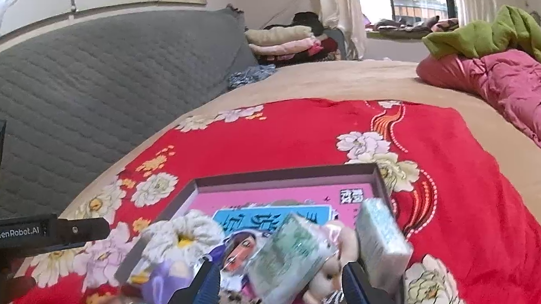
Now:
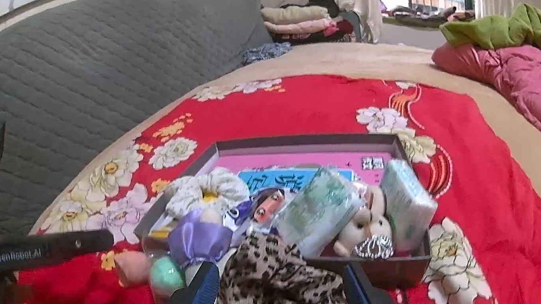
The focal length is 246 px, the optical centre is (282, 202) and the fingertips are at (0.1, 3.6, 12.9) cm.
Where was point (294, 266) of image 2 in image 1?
out of view
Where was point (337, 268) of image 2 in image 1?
out of view
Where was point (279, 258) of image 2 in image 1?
out of view
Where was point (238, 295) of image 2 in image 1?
out of view
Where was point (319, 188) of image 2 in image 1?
[287, 237]
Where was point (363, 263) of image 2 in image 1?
out of view
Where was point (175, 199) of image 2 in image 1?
[150, 246]
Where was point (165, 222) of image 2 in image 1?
[144, 267]
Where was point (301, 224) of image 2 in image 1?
[270, 275]
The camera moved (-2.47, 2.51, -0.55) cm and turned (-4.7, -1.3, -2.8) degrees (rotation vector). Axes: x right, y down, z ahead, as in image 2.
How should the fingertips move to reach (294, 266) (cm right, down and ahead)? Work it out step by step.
In image 1: out of view, so can't triangulate
Depth by eye ≈ 17.1 cm
Right of the camera ≈ 0.8 cm
Down from the camera ≈ 4.6 cm
Offset = (right, down, depth) - fingertips = (0.8, 4.6, 17.1) - (0.1, 3.6, 12.9) = (0.7, 1.0, 4.2) cm
Between the fingers? no
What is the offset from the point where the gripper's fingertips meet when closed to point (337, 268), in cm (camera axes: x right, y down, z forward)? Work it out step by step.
In image 1: out of view, so can't triangulate
Depth by eye ≈ 18.2 cm
Right of the camera ≈ 4.2 cm
Down from the camera ≈ 5.2 cm
Offset = (right, down, depth) - fingertips = (4.2, 5.2, 18.2) - (0.1, 3.6, 12.9) = (4.1, 1.6, 5.3) cm
Between the fingers? no
